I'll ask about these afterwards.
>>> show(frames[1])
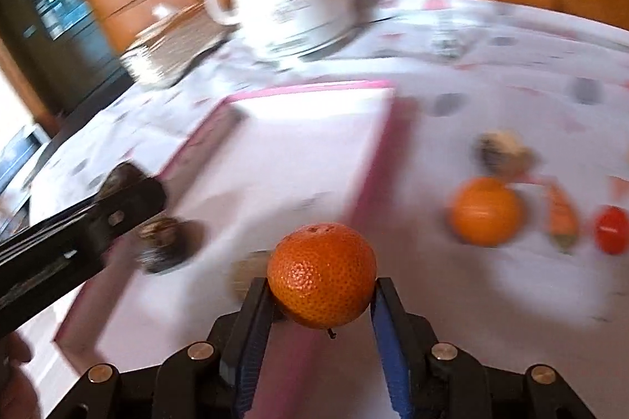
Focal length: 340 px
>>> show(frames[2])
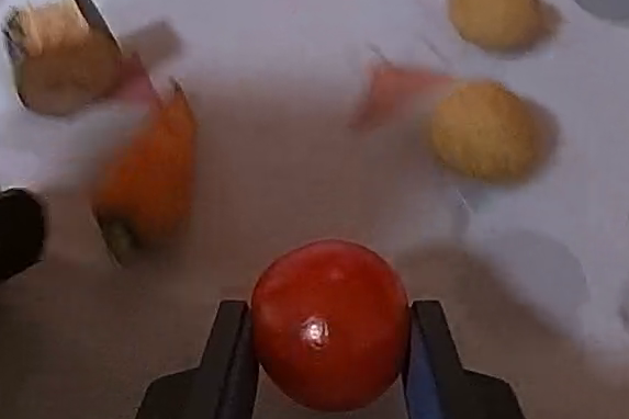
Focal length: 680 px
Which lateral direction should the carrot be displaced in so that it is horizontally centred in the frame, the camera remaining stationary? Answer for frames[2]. right
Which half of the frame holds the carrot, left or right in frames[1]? right
